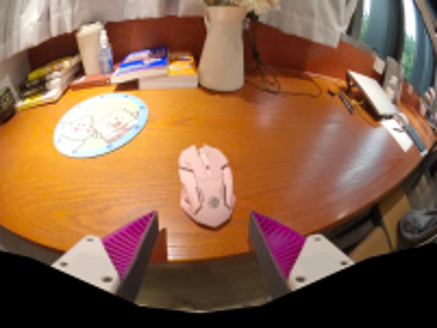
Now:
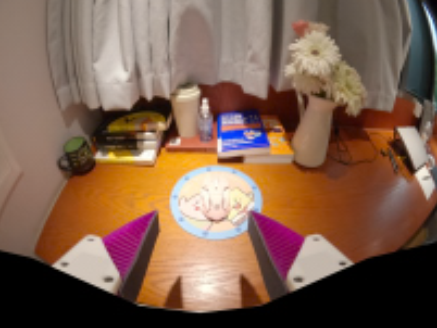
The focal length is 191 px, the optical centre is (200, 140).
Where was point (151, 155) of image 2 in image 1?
[55, 92]
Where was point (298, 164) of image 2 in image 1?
[205, 87]
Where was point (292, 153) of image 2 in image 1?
[195, 74]
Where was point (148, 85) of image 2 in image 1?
[55, 23]
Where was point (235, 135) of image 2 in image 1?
[134, 63]
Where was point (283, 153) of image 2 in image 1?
[183, 74]
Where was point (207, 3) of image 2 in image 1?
out of view
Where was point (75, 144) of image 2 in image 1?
[1, 92]
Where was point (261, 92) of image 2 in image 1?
[153, 11]
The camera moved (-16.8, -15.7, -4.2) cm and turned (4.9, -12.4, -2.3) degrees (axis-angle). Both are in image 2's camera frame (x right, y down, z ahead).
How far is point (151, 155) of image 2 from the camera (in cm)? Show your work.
Same point in image 1: (55, 92)
Lens distortion: too large to triangulate
Depth ~ 54.3 cm
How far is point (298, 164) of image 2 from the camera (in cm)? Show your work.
Same point in image 1: (205, 87)
Lens distortion: too large to triangulate
Depth ~ 50.8 cm
